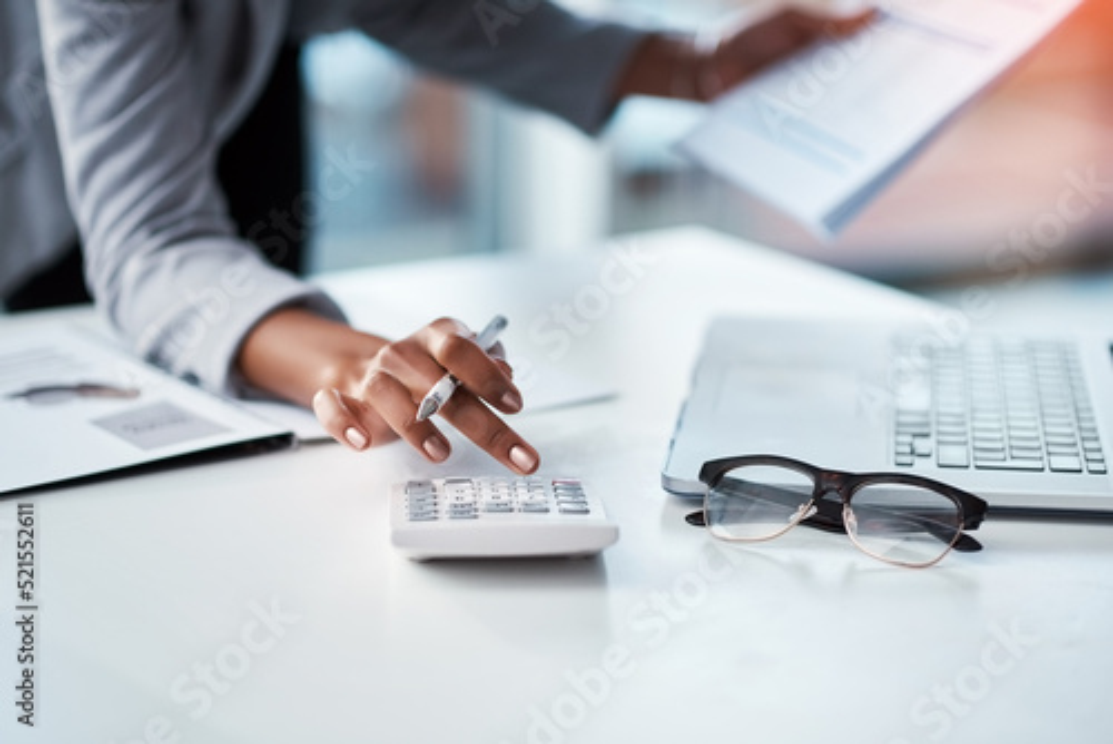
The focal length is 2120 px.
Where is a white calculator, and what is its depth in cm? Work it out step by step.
Position in the image: (497, 517)
Endpoints: (390, 517), (617, 526)
Size in pixels = sqrt((617 - 390)^2 + (526 - 517)^2) = 227 px
True size: about 11.0 cm
Distance from the camera = focal length * true size / size in pixels = 2120 * 11.0 / 227 = 102.7 cm
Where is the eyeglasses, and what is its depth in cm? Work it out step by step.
Position in the image: (838, 506)
Endpoints: (706, 491), (978, 524)
Size in pixels = sqrt((978 - 706)^2 + (524 - 491)^2) = 274 px
True size: about 13.7 cm
Distance from the camera = focal length * true size / size in pixels = 2120 * 13.7 / 274 = 106.0 cm
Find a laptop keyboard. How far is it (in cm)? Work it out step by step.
Position in the image: (996, 408)
Endpoints: (895, 399), (1094, 417)
Size in pixels = sqrt((1094 - 895)^2 + (417 - 399)^2) = 200 px
True size: about 11.1 cm
Distance from the camera = focal length * true size / size in pixels = 2120 * 11.1 / 200 = 117.7 cm
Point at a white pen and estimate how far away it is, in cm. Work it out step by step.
Position in the image: (455, 382)
Endpoints: (419, 419), (504, 317)
Size in pixels = sqrt((504 - 419)^2 + (419 - 317)^2) = 133 px
True size: about 6.9 cm
Distance from the camera = focal length * true size / size in pixels = 2120 * 6.9 / 133 = 110.0 cm
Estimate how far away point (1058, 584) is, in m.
1.017
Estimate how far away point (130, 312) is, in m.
1.306
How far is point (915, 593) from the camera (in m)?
1.008
